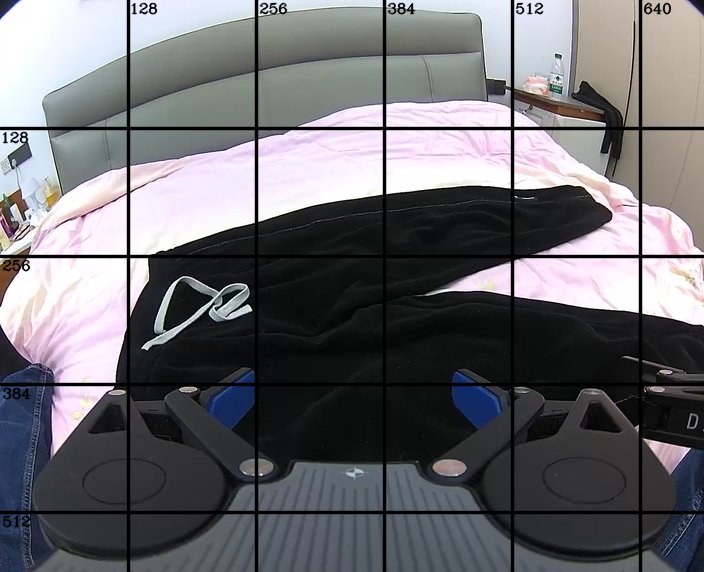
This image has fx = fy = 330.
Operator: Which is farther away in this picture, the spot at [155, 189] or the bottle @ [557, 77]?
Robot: bottle @ [557, 77]
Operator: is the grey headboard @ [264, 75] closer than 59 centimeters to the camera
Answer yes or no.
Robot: no
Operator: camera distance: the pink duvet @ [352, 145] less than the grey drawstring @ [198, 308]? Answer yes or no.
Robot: no
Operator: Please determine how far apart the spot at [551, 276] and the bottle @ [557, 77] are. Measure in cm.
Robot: 118.1
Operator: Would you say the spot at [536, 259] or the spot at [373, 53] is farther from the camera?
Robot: spot at [373, 53]
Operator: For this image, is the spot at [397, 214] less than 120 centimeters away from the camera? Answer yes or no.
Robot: yes
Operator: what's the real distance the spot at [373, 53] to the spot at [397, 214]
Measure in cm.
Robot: 89.2
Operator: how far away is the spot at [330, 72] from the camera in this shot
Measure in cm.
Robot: 98.4
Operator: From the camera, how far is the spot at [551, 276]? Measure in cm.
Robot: 42.7
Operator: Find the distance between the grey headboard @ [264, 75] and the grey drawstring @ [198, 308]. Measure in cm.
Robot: 97.4
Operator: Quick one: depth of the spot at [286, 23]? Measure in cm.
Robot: 87.1
